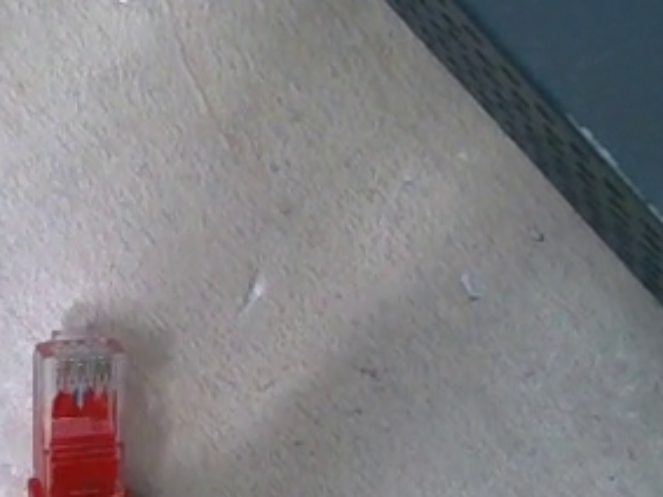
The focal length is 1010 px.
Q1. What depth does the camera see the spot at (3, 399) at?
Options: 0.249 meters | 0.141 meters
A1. 0.141 meters

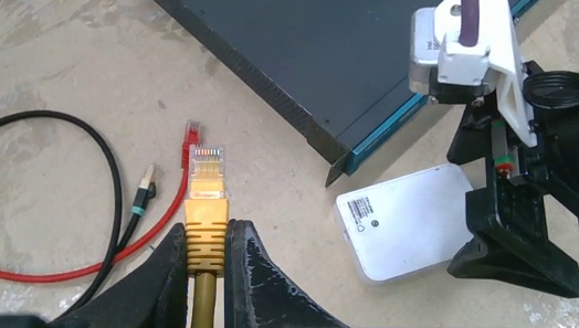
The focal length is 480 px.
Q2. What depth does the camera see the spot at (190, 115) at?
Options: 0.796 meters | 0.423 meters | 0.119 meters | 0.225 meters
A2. 0.423 meters

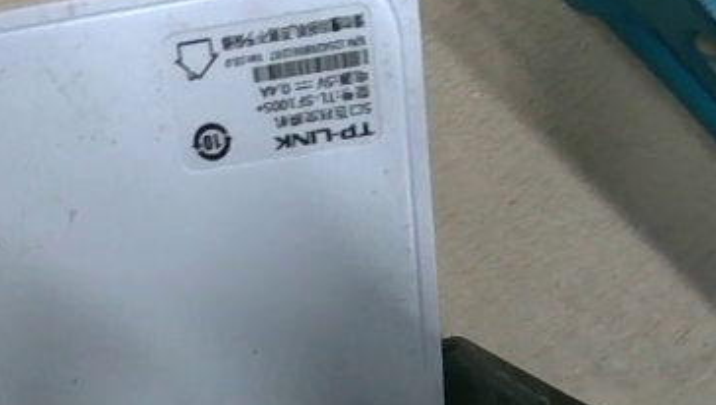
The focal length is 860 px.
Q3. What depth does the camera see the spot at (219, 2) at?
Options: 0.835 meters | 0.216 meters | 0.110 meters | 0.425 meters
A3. 0.110 meters

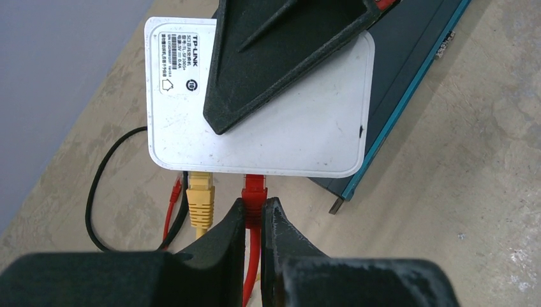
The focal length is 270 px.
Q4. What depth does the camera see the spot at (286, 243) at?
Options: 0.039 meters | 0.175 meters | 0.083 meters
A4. 0.083 meters

